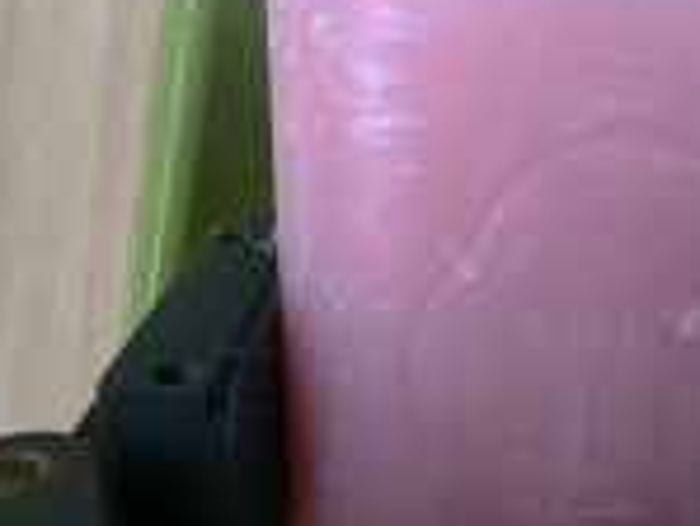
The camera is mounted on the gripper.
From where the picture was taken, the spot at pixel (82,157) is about 16.0 centimeters away.
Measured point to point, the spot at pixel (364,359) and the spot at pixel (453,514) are 1.2 centimeters apart.
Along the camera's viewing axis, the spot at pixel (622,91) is 6.1 centimeters out.
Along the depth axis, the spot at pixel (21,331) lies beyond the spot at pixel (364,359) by 10.1 centimeters.
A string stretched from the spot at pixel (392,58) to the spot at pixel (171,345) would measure 2.4 centimeters.
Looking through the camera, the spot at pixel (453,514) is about 6.7 centimeters away.
